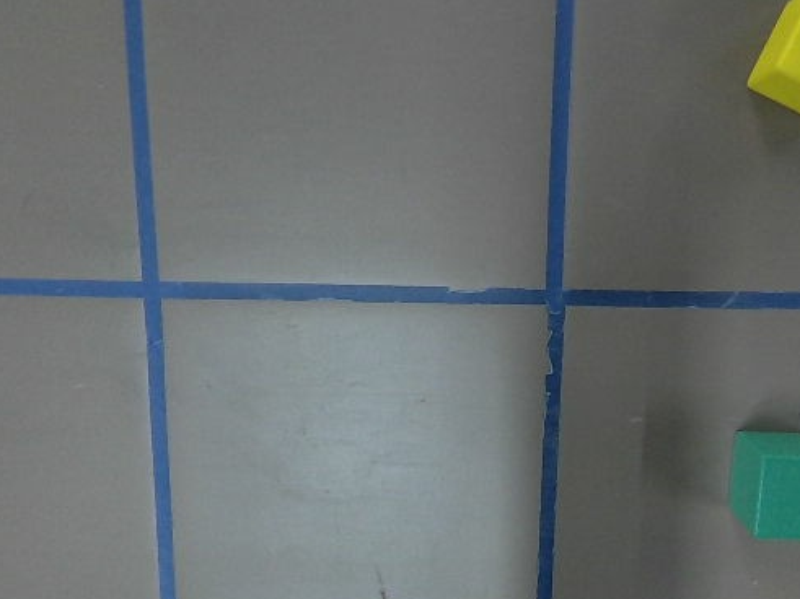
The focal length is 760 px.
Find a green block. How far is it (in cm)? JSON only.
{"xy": [787, 476], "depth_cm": 41.5}
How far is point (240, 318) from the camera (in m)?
0.451
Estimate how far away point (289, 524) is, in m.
0.476
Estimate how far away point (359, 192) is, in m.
0.437
